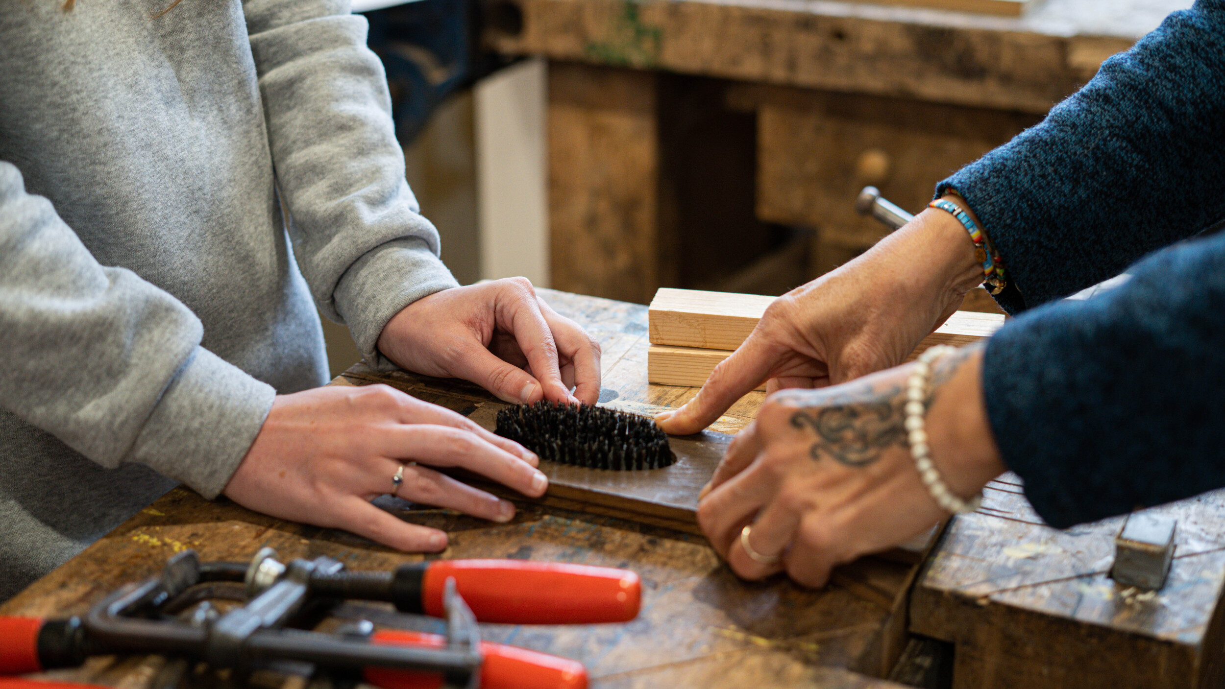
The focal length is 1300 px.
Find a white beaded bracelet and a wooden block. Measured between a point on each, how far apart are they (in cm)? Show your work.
White beaded bracelet: pixel (921, 433), depth ≈ 56.0 cm
Wooden block: pixel (741, 320), depth ≈ 81.9 cm
Difference in the image plane ≈ 7.5 cm
Depth difference = 81.9 − 56.0 = 25.9 cm
Straight-line distance = √(difference in the image plane² + depth difference²) = √(7.5² + 25.9²) = 27.0 cm
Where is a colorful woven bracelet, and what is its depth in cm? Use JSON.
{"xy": [979, 245], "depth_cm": 74.4}
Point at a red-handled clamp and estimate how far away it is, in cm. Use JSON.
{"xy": [481, 589], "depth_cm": 57.2}
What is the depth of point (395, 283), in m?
0.788
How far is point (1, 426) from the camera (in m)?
0.707
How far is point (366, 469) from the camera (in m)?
0.649
